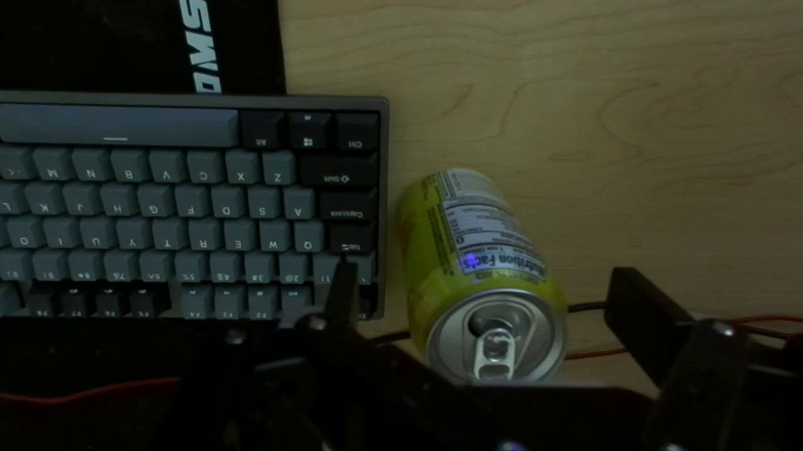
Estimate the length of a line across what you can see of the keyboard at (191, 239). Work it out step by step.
Actual size ≈ 13.0 cm
Edge pixels: (190, 319), (194, 95)
Apparent size = √((194 − 190)² + (319 − 95)²) = 224 px
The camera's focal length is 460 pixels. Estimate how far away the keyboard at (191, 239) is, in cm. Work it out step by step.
Distance from the camera = focal length × actual size ÷ apparent size = 460 × 13.0 ÷ 224 = 26.7 cm
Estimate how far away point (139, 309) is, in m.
0.273
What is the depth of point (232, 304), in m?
0.275
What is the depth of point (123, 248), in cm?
26.0
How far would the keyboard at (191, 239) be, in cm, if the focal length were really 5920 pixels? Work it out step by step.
Distance from the camera = focal length × actual size ÷ apparent size = 5920 × 13.0 ÷ 224 = 343.6 cm
